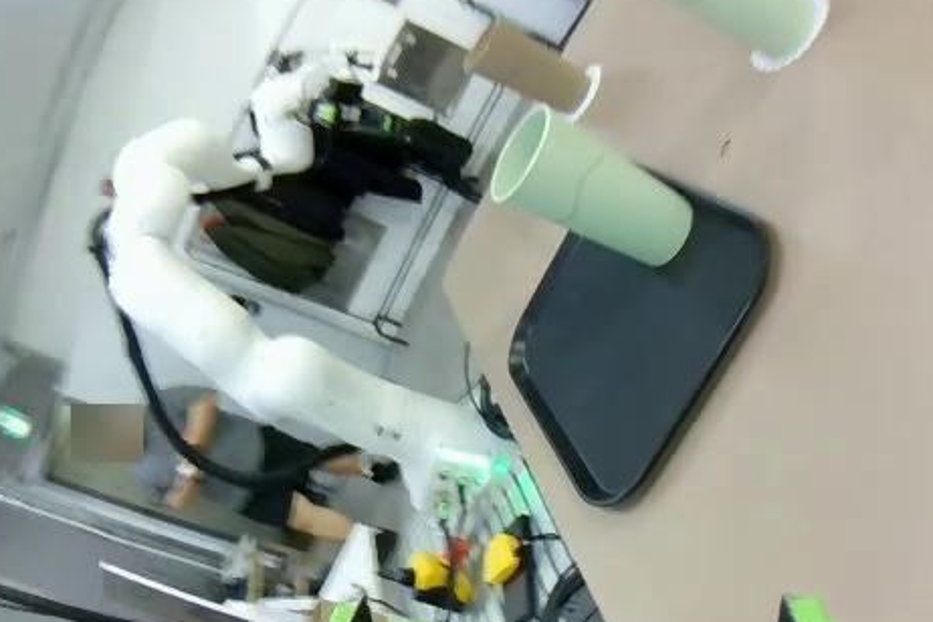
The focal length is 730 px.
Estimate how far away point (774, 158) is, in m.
0.54
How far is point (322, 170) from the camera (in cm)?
376.2
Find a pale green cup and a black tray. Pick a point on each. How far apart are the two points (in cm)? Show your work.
Pale green cup: pixel (558, 172), depth ≈ 53.7 cm
Black tray: pixel (620, 344), depth ≈ 64.6 cm
Gap in the image plane ≈ 13.4 cm
Depth gap = 64.6 − 53.7 = 10.9 cm
Total distance = √(gap in the image plane² + depth gap²) = √(13.4² + 10.9²) = 17.3 cm
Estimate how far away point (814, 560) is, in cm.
39.7
